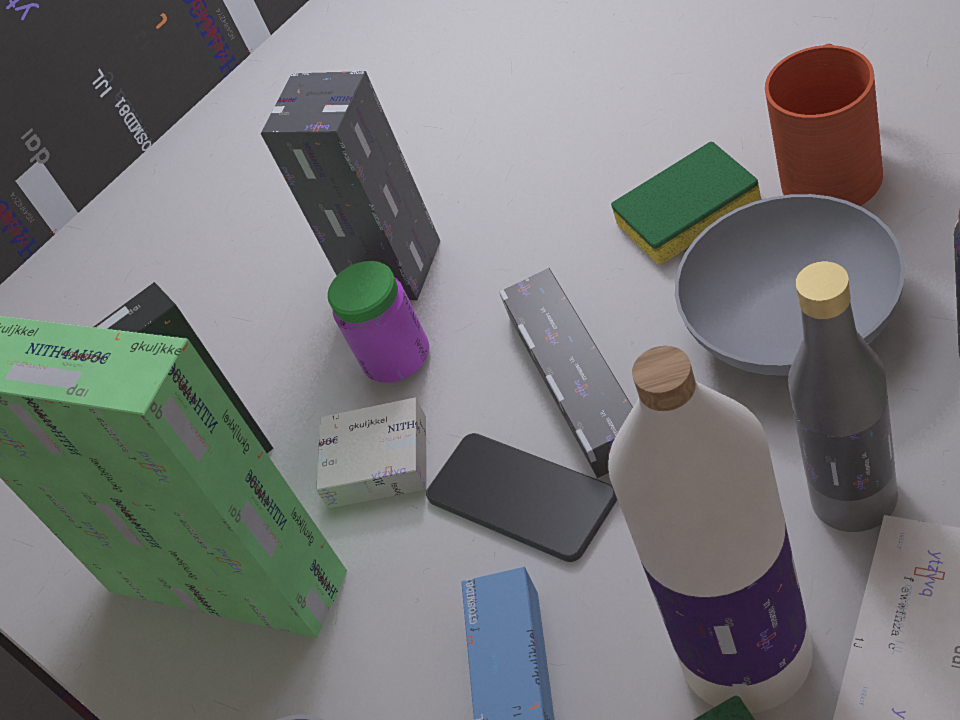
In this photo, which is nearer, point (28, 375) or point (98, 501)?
point (28, 375)

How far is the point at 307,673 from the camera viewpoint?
3.368ft

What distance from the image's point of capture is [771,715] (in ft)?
2.980

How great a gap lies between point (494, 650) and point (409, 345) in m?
0.299

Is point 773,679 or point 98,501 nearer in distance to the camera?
point 773,679

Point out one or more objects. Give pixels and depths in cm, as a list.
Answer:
- bottle (711, 535): 75.0 cm
- sponge (684, 201): 118.0 cm

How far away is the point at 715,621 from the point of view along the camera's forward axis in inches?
32.32

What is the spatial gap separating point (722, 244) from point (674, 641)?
37.3 cm

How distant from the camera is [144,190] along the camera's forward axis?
144.4 centimetres

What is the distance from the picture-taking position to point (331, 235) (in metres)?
1.192

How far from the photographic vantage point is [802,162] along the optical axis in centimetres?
112.5

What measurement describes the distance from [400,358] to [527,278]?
124 mm

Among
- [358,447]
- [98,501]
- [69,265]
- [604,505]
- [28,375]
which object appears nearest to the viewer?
[28,375]

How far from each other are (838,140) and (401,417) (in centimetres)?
40.6

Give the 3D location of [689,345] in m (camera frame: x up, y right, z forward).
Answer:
(0.012, 0.167, 1.117)

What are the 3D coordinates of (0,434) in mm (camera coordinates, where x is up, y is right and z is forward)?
(-50, -320, 937)

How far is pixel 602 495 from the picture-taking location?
1.041m

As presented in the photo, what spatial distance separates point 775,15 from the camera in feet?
4.386
